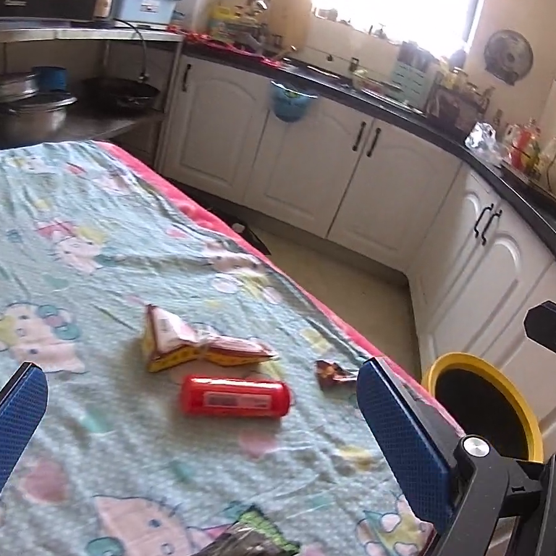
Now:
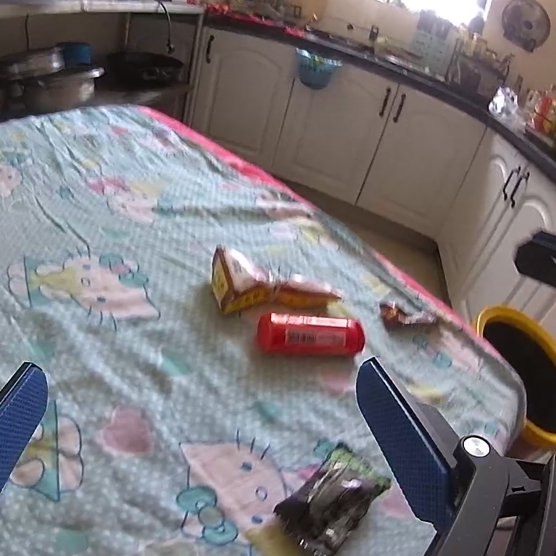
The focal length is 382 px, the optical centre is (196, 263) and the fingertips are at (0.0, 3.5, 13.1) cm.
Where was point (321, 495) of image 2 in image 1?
out of view
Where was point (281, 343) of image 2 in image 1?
[201, 406]
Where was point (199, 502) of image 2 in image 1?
[106, 552]
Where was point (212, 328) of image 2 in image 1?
[137, 385]
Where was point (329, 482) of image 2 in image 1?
[233, 545]
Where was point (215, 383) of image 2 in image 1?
[133, 442]
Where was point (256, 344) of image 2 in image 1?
[179, 403]
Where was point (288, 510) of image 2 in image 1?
out of view
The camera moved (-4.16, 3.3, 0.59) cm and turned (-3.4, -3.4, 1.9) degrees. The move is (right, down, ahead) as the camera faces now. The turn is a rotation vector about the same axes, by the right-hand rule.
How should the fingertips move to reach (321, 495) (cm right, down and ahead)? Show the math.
Match in image 1: out of view, so can't triangulate
Depth ≈ 19.1 cm
Right of the camera ≈ 7.5 cm
Down from the camera ≈ 14.1 cm
Offset = (right, down, depth) − fingertips = (7.5, 14.1, 19.1) − (0.0, 3.5, 13.1) = (7.5, 10.6, 6.0) cm
Would closing now pinch that exact spot? no
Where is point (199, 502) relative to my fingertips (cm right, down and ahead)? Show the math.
Match in image 1: (106, 552)
Lens distortion: too large to triangulate
Depth ≈ 19.6 cm
Right of the camera ≈ 0.2 cm
Down from the camera ≈ 14.3 cm
Offset = (right, down, depth) − fingertips = (0.2, 14.3, 19.6) − (0.0, 3.5, 13.1) = (0.2, 10.8, 6.5) cm
Would closing now pinch that exact spot? no
